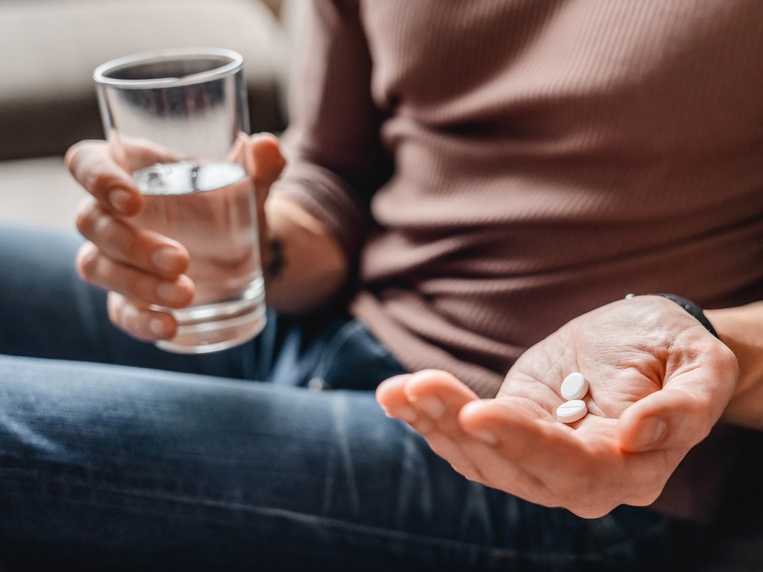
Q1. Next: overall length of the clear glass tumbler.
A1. 135 millimetres

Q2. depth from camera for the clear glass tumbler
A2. 412 millimetres

